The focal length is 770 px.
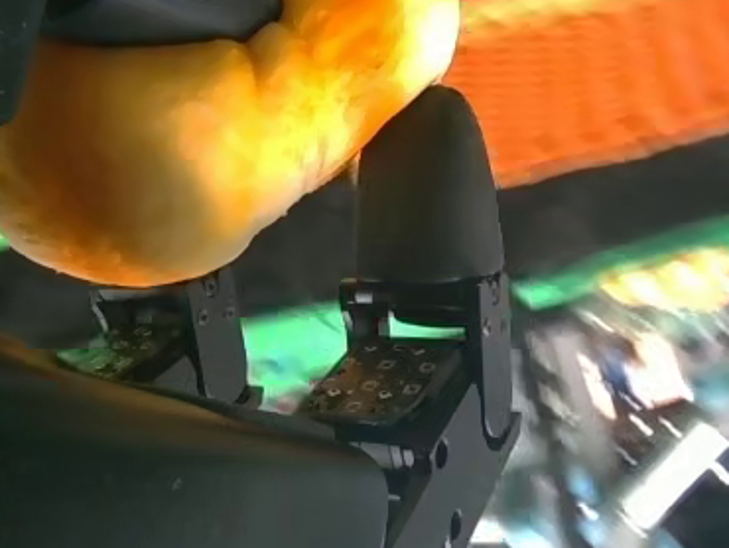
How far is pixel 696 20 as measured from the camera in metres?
0.392

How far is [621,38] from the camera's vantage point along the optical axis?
15.20 inches

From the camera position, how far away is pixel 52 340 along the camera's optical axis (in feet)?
2.883

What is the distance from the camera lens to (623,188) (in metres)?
0.923

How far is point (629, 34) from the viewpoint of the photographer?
387mm

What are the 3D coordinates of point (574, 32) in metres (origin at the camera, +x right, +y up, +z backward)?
(0.109, 0.125, -0.386)

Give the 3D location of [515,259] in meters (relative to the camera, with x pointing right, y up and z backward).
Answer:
(0.183, 0.018, -0.918)

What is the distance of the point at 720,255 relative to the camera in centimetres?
94.0

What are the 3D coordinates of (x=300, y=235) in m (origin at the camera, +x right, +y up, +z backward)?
(-0.073, 0.045, -0.894)

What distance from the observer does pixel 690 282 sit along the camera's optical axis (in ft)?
3.333

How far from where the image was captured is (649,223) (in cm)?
91.3

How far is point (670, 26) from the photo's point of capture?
0.390m
